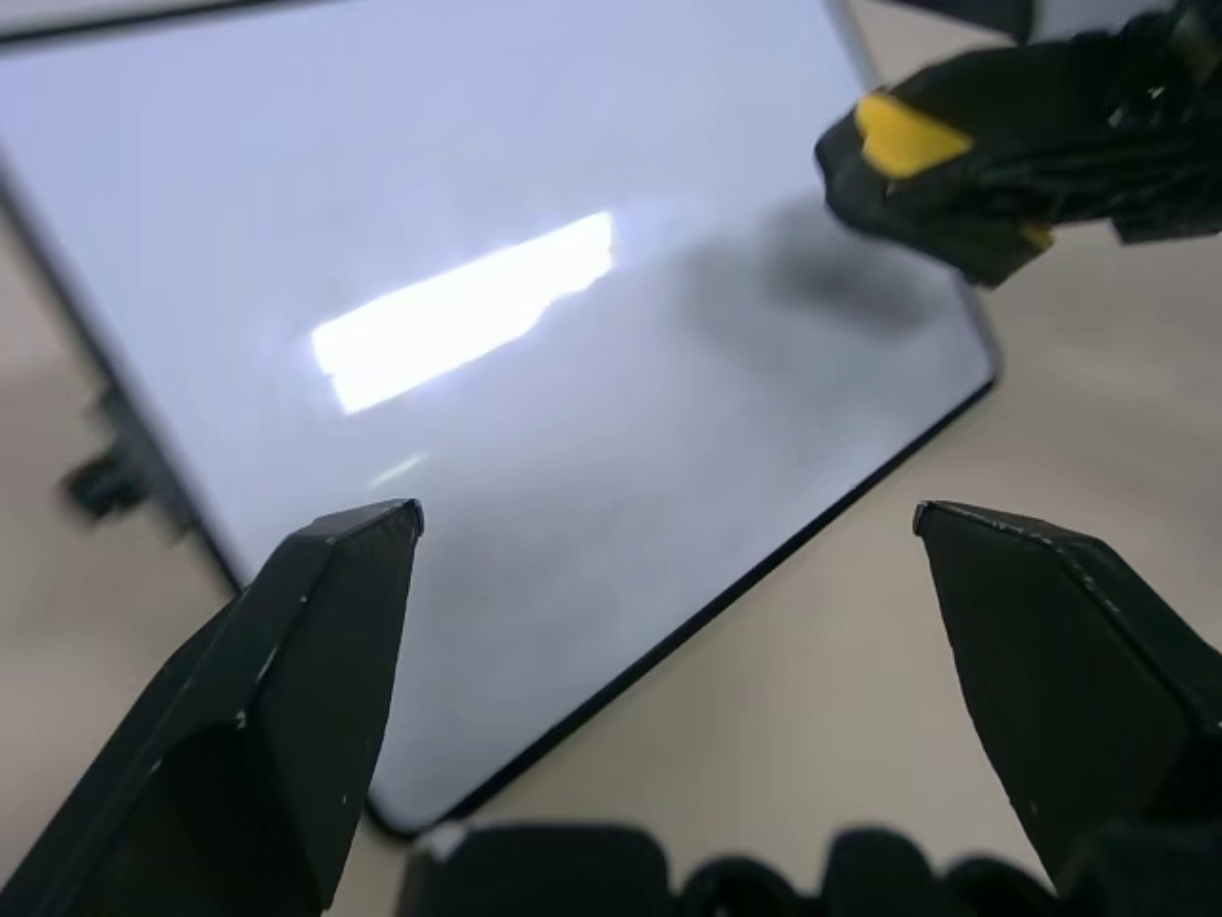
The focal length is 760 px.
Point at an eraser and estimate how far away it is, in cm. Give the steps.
Position in the image: (907, 140)
Opposite edges: (857, 118), (941, 163)
Size in pixels = √((941 - 857)² + (163 - 118)²) = 95 px
True size ≈ 2.5 cm
Distance from the camera = focal length · true size / size in pixels = 760 · 2.5 / 95 = 20.0 cm
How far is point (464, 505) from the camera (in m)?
0.197
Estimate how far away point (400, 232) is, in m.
0.200
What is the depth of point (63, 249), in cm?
16.3
